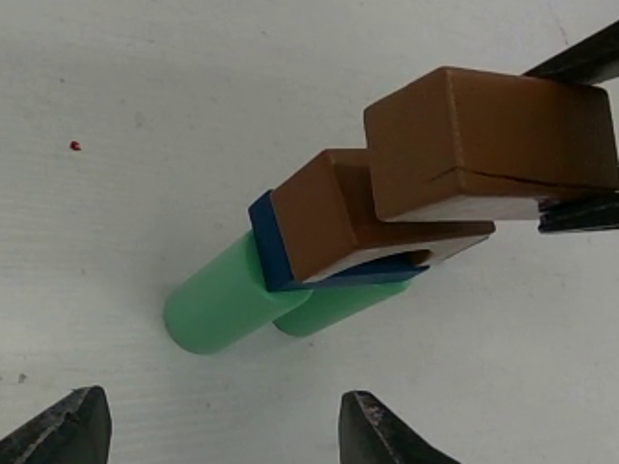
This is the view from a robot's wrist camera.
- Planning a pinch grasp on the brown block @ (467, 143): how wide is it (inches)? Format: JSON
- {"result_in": 1.4}
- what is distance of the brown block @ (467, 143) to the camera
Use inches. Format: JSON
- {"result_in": 6.3}
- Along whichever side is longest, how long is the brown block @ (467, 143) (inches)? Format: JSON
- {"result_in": 2.5}
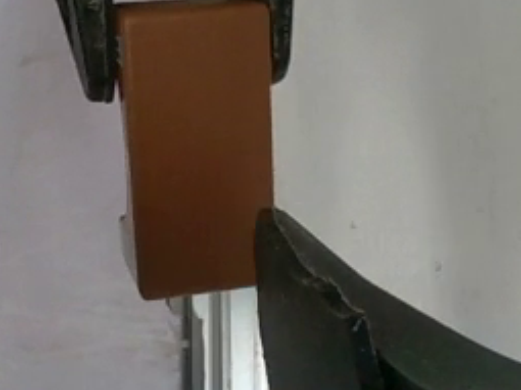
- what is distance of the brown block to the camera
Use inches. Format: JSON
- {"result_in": 6.2}
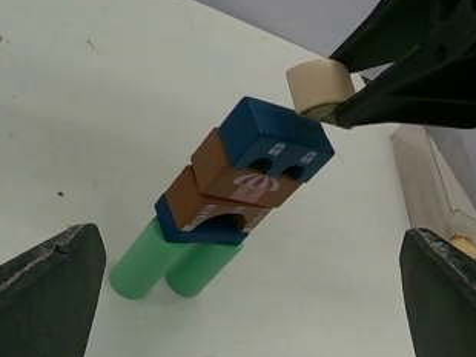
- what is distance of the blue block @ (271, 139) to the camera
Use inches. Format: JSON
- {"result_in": 12.8}
